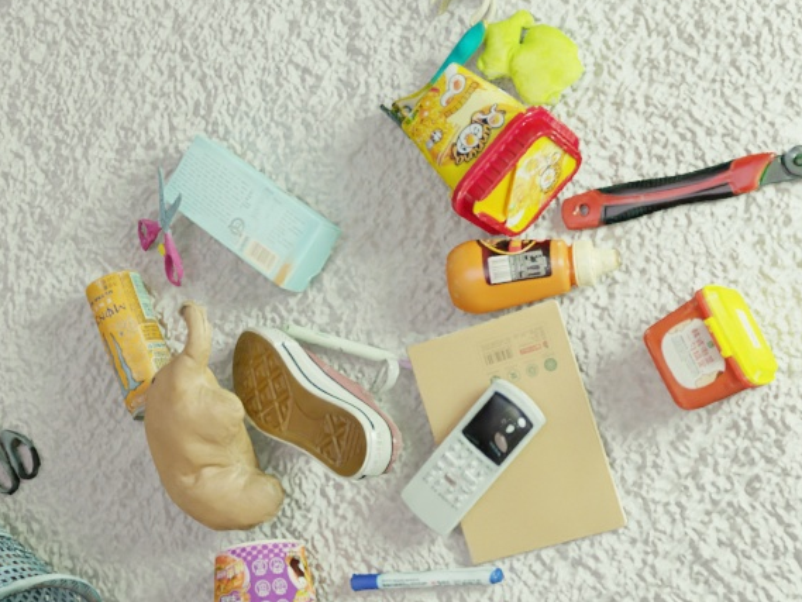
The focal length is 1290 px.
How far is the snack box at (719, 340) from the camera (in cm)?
107.0
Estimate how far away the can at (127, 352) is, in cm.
129.9
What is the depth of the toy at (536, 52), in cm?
116.5
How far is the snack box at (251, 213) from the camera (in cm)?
125.9
